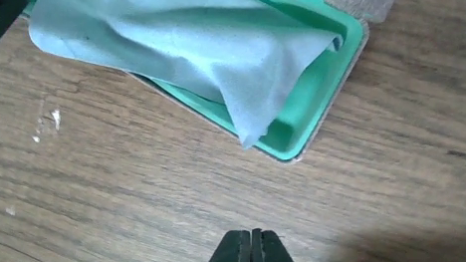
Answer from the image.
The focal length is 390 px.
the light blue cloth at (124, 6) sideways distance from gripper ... Left by 0.058 m.
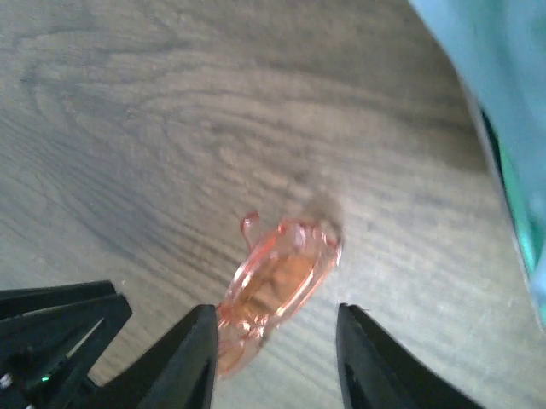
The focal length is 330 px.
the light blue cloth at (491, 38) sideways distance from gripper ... Right by 0.066 m.
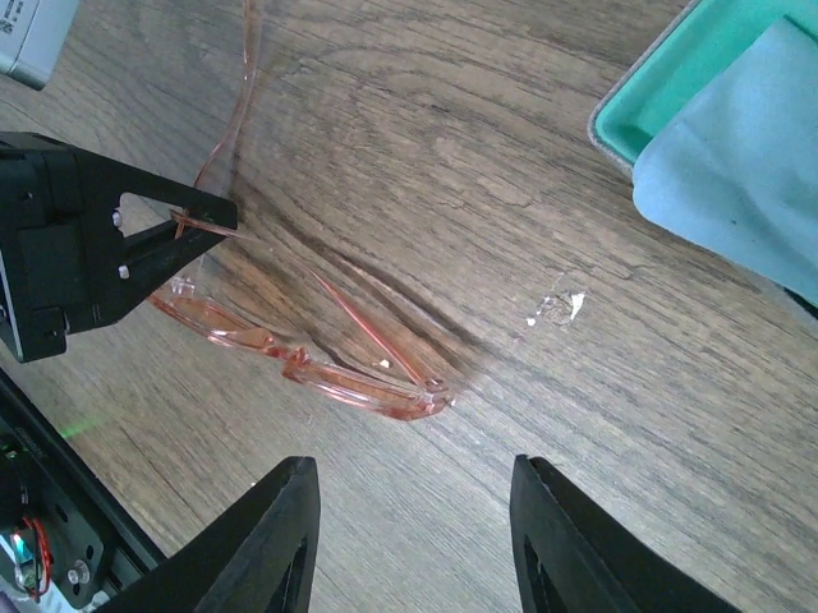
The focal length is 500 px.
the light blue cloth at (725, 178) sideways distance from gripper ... Right by 0.095 m.
